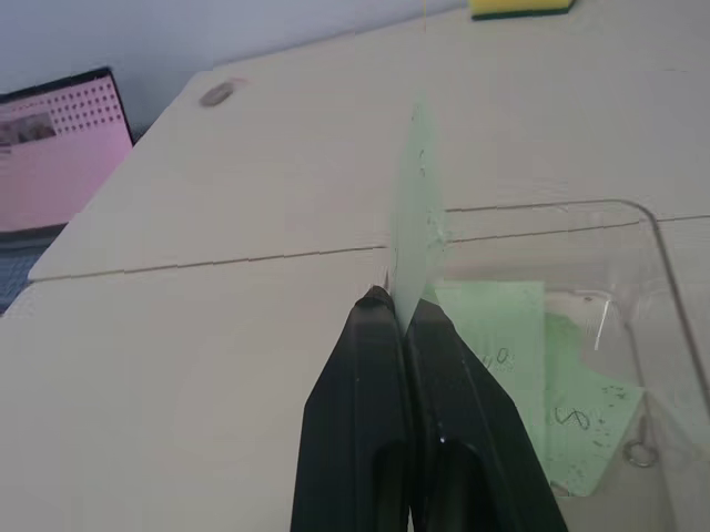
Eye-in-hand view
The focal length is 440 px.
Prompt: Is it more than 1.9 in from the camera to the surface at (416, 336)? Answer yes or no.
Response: Yes

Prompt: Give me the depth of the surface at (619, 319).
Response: 19.1 cm

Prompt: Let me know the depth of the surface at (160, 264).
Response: 32.4 cm

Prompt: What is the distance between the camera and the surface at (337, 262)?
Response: 26.8 cm

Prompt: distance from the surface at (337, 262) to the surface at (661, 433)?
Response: 17.6 cm

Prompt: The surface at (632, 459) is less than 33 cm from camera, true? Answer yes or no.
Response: Yes

